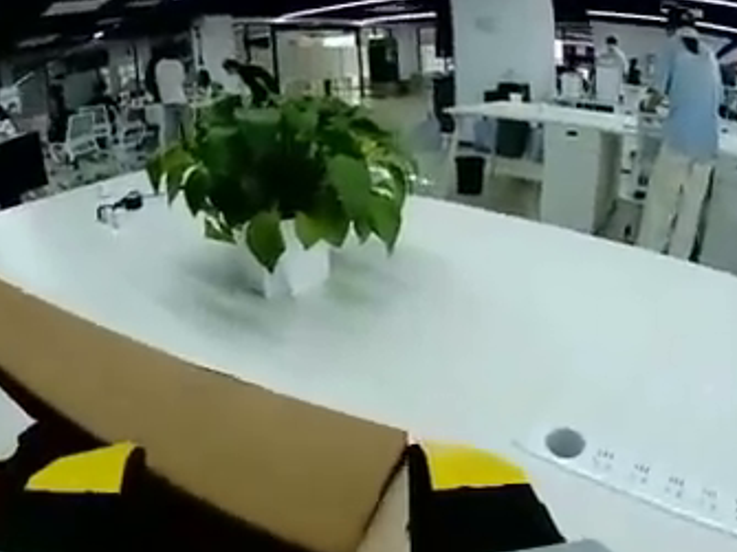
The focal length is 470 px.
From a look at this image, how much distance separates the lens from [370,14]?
5298 millimetres

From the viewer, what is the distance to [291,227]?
61.9 cm

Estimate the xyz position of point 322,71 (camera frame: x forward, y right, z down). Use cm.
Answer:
(526.9, -49.5, -249.6)

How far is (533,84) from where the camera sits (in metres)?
4.620

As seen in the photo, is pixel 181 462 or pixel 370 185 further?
pixel 370 185

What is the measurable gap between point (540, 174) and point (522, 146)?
45.8 centimetres

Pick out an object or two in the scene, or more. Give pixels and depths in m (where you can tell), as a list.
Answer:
- white power strip [647,480]
- lid [196,421]: 0.107 m
- plant [284,179]: 0.558 m

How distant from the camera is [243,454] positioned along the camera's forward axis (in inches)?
3.95

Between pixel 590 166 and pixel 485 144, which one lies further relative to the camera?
pixel 485 144

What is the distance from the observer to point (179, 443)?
10.4cm

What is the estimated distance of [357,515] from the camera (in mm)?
91

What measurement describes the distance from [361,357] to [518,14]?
16.895 ft

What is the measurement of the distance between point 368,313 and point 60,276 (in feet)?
1.948

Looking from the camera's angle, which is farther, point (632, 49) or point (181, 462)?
point (632, 49)

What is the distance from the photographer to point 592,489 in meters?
0.351

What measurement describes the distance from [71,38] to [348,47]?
362.8cm

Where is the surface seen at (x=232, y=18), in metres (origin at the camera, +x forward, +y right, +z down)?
(5.220, -1.667, -3.390)

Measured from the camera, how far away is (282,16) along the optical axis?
5285 mm
